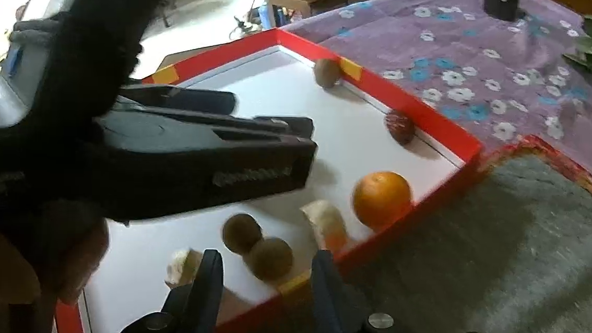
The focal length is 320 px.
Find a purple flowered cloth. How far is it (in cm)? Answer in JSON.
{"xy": [498, 77], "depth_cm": 24.8}
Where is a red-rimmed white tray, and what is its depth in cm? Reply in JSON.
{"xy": [269, 68], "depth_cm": 31.3}
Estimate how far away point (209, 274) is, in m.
0.105
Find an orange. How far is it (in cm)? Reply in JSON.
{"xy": [382, 195], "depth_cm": 15.4}
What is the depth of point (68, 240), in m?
0.071
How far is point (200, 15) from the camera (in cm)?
265.1
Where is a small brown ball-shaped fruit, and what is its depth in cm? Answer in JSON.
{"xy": [239, 233], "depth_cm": 16.1}
